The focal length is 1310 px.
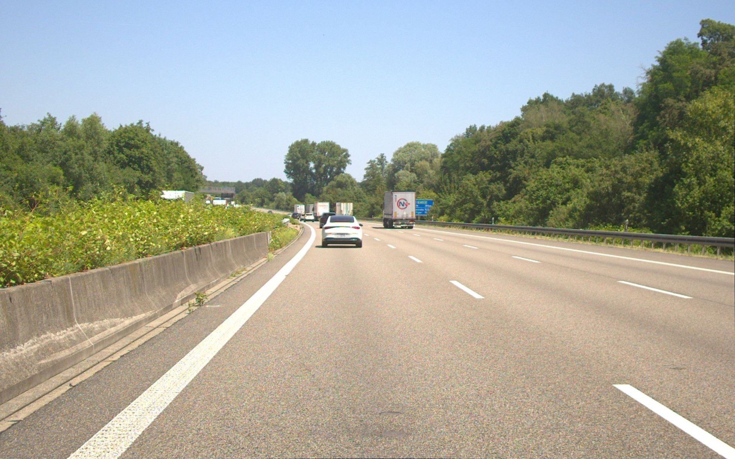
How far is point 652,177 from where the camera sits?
76.9 m

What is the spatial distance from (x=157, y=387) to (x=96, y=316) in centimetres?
321

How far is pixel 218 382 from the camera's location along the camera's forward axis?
1186cm

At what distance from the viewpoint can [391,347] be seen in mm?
15023

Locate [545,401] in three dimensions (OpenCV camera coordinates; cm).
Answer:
(149, 145, 1083)

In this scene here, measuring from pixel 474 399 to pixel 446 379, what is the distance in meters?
1.31

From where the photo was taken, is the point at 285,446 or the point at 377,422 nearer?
the point at 285,446

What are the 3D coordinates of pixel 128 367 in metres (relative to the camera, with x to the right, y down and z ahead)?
(-2.35, 1.41, 12.99)

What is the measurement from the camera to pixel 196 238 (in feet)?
78.8

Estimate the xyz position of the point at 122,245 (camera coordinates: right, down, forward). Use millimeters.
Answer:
(-3106, 260, 16796)

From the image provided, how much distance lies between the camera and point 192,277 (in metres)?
23.0

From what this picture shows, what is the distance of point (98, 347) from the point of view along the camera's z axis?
13.7 metres

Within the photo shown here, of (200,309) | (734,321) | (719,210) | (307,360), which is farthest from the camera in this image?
(719,210)

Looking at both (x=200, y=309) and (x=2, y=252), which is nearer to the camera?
(x=2, y=252)

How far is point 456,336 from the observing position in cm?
1645

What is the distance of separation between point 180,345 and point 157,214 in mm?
8054

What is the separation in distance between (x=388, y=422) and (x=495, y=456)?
63.5 inches

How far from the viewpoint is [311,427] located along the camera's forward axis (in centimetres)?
947

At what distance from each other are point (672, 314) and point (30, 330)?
1122cm

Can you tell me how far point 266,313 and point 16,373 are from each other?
9236 mm

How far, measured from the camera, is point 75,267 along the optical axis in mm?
14103

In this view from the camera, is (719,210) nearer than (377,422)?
No

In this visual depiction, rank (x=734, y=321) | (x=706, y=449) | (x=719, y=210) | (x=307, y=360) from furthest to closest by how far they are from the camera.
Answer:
(x=719, y=210)
(x=734, y=321)
(x=307, y=360)
(x=706, y=449)
